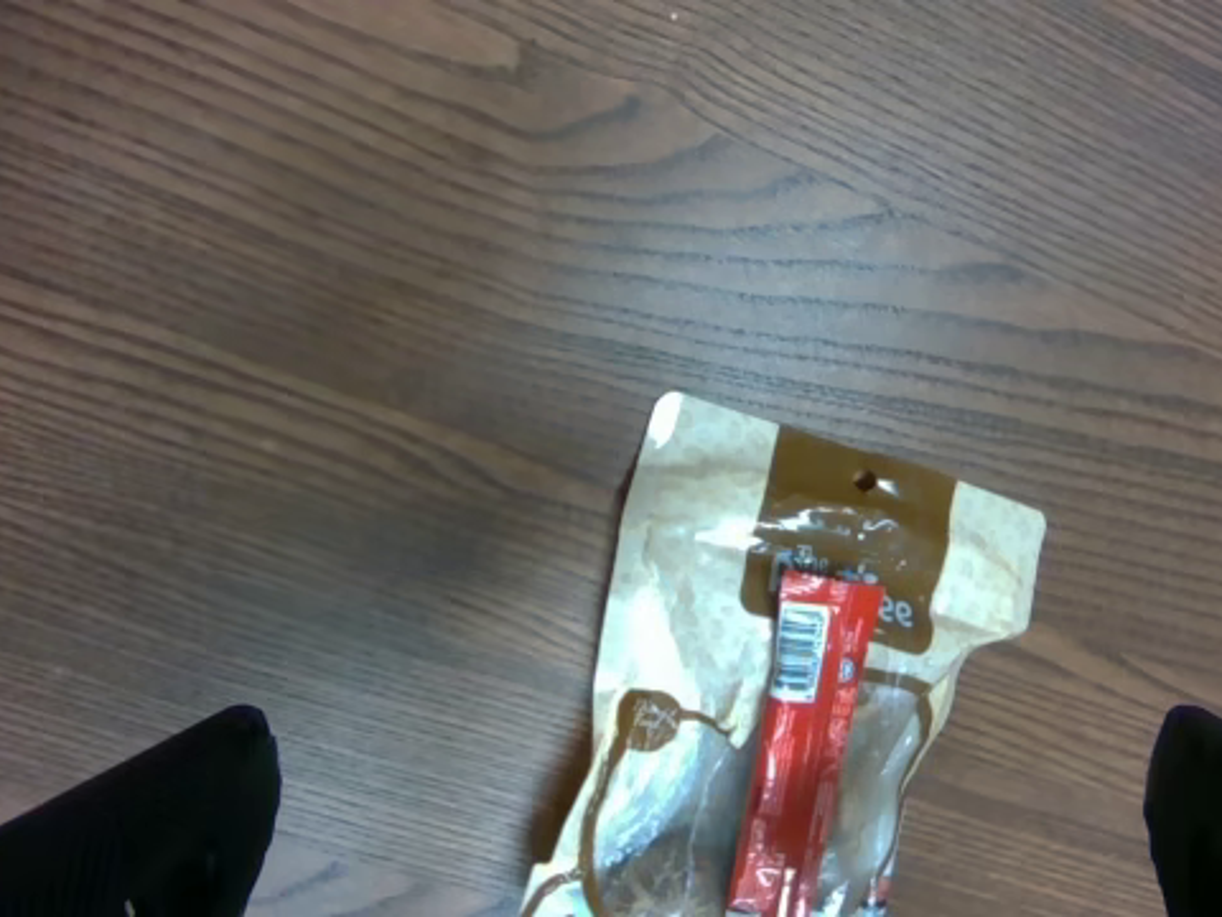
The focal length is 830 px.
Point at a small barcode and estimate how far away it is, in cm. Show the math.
Location: (800, 638)
Edges: (795, 702), (805, 603)
Size in the image = √((805 − 795)² + (702 − 603)²) = 100 px
Real size ≈ 3.3 cm
Distance = focal length × real size ÷ size in the image = 830 × 3.3 ÷ 100 = 27.4 cm
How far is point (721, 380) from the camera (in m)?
0.283
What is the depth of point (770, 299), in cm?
28.1
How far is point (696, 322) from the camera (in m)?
0.278
